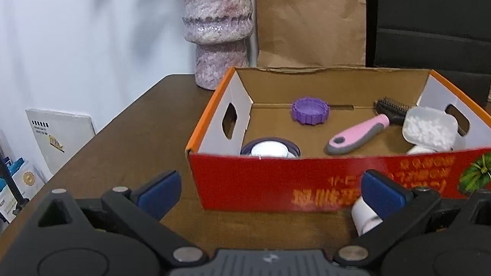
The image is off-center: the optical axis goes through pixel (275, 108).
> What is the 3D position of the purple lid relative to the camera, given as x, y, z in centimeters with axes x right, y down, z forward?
(5.4, 1.2, 40.4)
